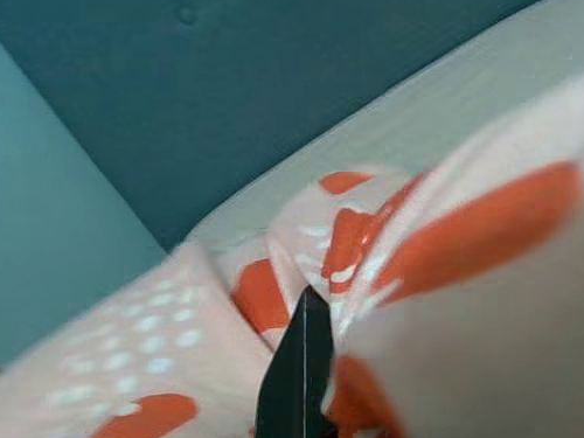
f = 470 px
Input: between point x=299, y=389 and point x=119, y=325 which is further from camera
Output: Point x=119, y=325 is the more distant one.
Input: Distance, point x=571, y=343 to point x=119, y=325 (inches)? Round it.
Output: About 4 in, straight-line.
Input: how far point x=500, y=400 from point x=299, y=389
Measure in inches. Round it.
Output: The distance is about 1 in.
Input: At what distance from the camera does point x=369, y=429 appear (inches)? Round it.
Output: 3 in or so.
Input: So how far away from us is point x=391, y=338 in this picture (inches)? Round it.
Output: It's about 3 in away.
